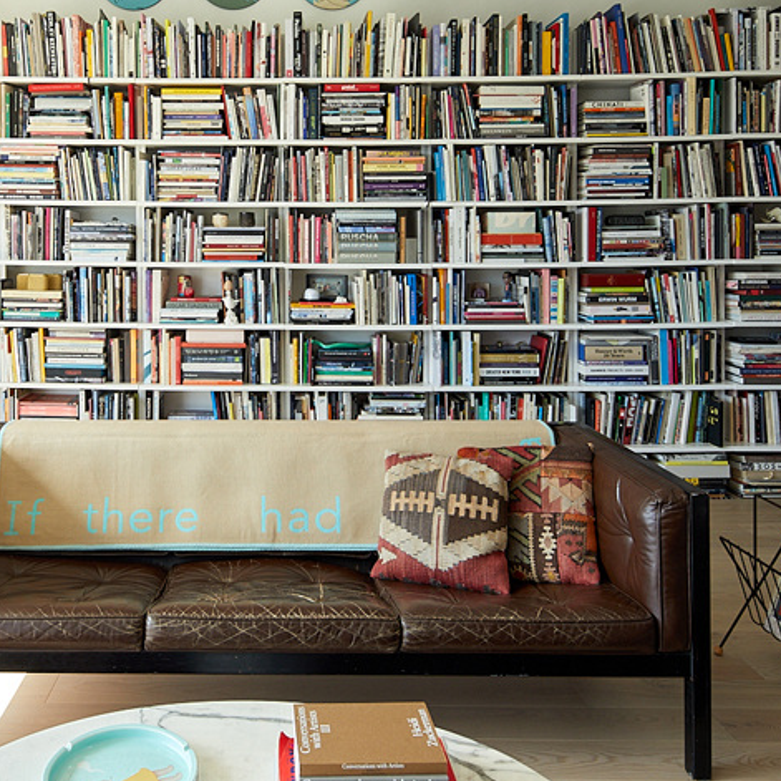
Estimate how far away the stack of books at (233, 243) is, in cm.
478.9
